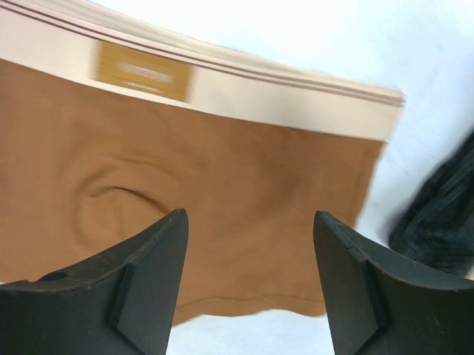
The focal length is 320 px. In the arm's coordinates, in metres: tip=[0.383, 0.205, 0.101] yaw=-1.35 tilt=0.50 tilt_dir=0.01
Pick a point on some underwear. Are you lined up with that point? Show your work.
Underwear: pixel (115, 126)
Going straight down, the gripper lands at: (237, 156)
Gap right in the image ~ -0.081 m
Gap up in the image ~ 0.024 m
Image right, in the arm's axes = (cos(yaw), sin(yaw)) = (cos(-1.35), sin(-1.35)) = (0.219, -0.976)
Image up, in the arm's axes = (-sin(yaw), cos(yaw)) = (0.976, 0.219)
Move = gap right * image right + gap up * image up = -0.081 * (0.219, -0.976) + 0.024 * (0.976, 0.219) = (0.006, 0.084) m
Goal = tip + move = (0.383, 0.205) + (0.006, 0.084) = (0.389, 0.289) m
Distance to move = sqrt(0.006**2 + 0.084**2) = 0.084 m
Lined up (within 0.02 m)? 0.084 >= 0.02, so no
